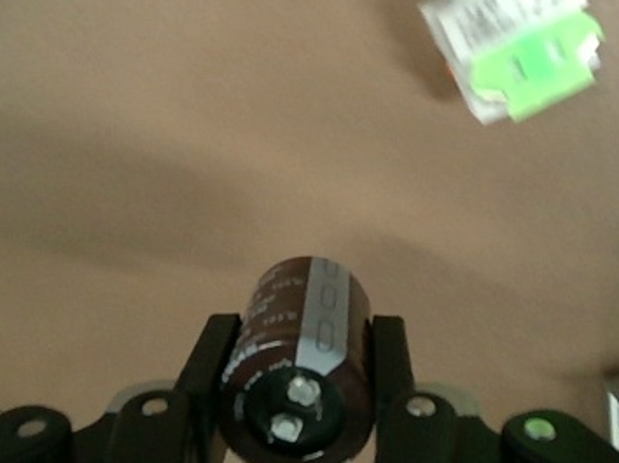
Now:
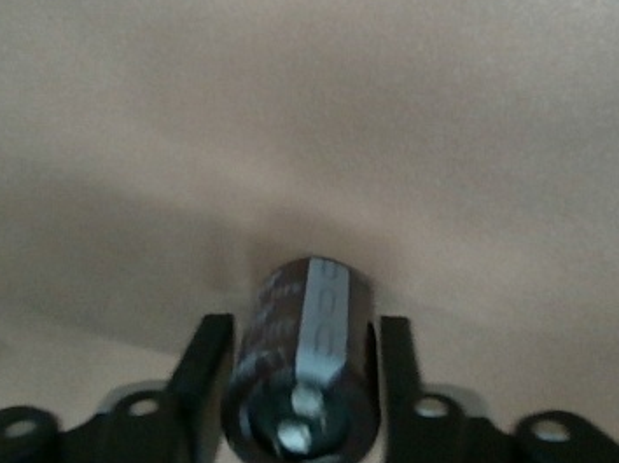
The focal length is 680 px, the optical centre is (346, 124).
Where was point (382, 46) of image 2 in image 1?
[340, 243]
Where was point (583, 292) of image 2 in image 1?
[487, 401]
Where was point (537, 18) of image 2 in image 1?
[446, 221]
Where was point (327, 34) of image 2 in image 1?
[302, 236]
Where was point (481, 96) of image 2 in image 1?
[409, 273]
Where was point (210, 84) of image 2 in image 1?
[220, 272]
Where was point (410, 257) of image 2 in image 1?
hidden
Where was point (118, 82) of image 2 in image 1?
[154, 273]
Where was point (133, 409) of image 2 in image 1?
on the gripper
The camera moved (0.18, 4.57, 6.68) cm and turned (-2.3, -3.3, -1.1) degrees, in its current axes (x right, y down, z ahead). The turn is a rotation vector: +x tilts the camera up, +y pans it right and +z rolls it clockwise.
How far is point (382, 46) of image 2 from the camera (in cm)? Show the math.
In image 1: (340, 243)
Lens distortion: small
Corrected for the turn = (340, 243) rotated by (2.3, 3.3, 1.1) degrees = (377, 215)
Shift in y = 215 - 46 = 169 px
Pixels from centre = 215 - 124 = 91 px
Depth = (focal length * move down - pixels from centre * move ahead) / shift = (680 * 4.57 - 91 * 6.68) / 169 = (3107.6 - 607.88) / 169 = 2499.72 / 169 = 14.8 cm
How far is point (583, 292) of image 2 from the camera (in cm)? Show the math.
In image 1: (487, 401)
Lens distortion: small
Corrected for the turn = (487, 401) rotated by (2.3, 3.3, 1.1) degrees = (521, 376)
Shift in y = 376 - 292 = 84 px
Pixels from centre = 376 - 124 = 252 px
Depth = (focal length * move down - pixels from centre * move ahead) / shift = (680 * 4.57 - 252 * 6.68) / 84 = (3107.6 - 1683.36) / 84 = 1424.24 / 84 = 17.0 cm
